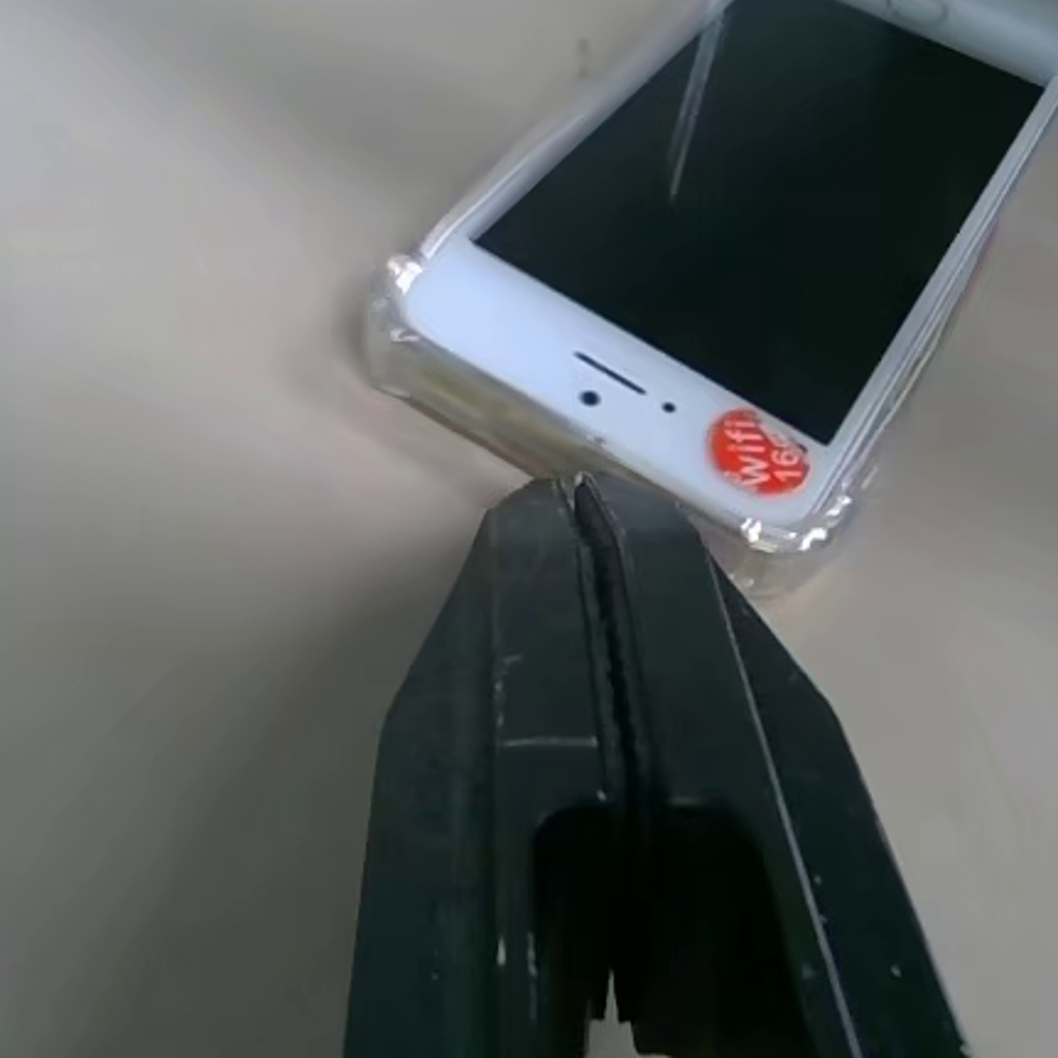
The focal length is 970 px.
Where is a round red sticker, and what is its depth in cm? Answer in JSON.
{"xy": [759, 457], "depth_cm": 10.7}
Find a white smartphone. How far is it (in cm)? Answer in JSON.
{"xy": [627, 303], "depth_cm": 11.8}
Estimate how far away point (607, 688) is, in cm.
6.3
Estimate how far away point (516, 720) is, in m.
0.061
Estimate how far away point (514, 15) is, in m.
0.153
